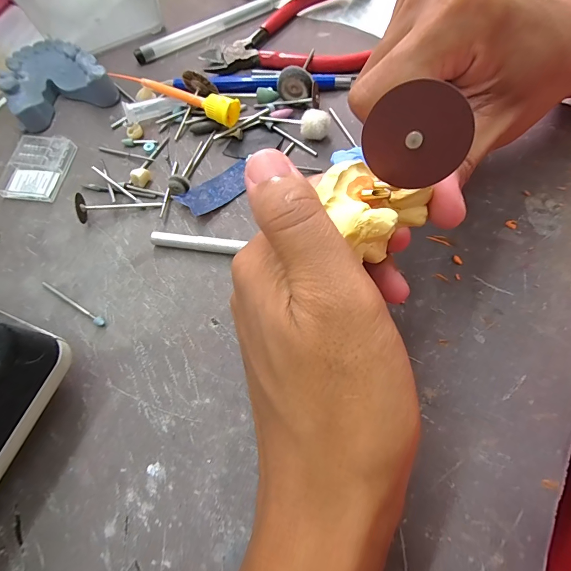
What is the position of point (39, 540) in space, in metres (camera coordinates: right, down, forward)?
(-0.103, 0.107, 0.141)

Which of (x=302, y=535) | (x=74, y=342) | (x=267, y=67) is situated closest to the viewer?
(x=302, y=535)

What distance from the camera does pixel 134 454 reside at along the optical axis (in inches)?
6.07

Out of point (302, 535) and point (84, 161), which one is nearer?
point (302, 535)

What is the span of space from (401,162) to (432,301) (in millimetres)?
91

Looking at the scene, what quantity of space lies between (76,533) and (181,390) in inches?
2.73

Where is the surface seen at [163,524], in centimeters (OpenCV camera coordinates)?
(-5.2, 10.2, 14.4)

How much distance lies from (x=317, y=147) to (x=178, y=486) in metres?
0.203

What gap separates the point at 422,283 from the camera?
0.598 ft

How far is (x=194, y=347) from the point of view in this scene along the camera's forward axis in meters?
0.172

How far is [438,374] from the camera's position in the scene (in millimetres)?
164

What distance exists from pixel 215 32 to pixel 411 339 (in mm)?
268

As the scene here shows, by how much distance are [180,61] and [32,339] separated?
0.737ft

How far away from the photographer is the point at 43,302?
7.17 inches

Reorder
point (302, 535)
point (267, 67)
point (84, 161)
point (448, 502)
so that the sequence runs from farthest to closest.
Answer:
point (267, 67), point (84, 161), point (448, 502), point (302, 535)

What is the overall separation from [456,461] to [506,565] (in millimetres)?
39

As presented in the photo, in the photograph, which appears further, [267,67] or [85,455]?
[267,67]

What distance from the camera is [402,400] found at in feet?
0.294

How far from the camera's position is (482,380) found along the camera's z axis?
16.2 cm

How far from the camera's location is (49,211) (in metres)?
0.205

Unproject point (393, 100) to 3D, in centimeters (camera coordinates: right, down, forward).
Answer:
(3.3, -5.6, 10.1)

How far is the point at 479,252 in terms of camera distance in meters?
0.187

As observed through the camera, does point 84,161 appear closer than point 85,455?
No
